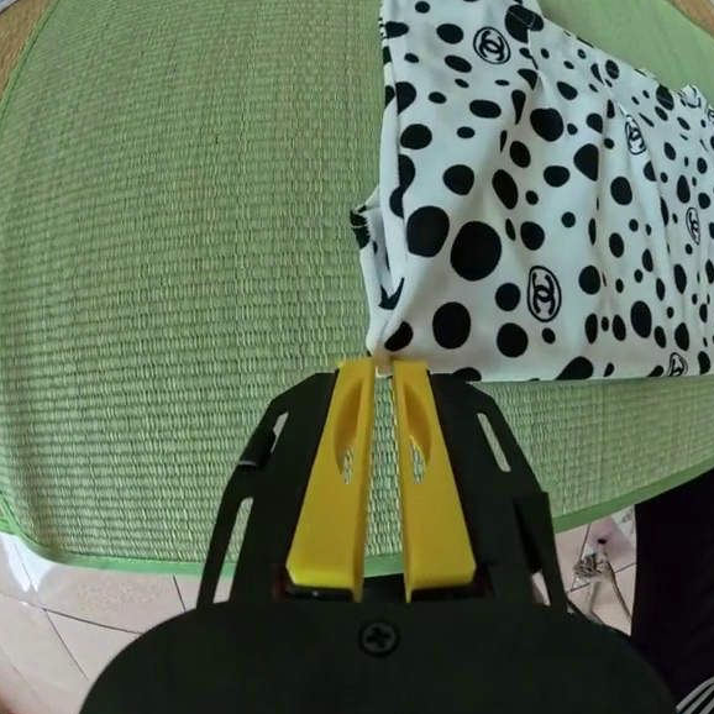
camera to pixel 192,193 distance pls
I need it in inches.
8.7

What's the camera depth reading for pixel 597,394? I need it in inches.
9.8

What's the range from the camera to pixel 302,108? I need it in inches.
8.9

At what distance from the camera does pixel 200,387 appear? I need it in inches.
8.9

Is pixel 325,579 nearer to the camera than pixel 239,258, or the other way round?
pixel 325,579

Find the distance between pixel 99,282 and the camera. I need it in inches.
8.5

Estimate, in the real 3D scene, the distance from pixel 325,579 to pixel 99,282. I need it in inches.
10.3

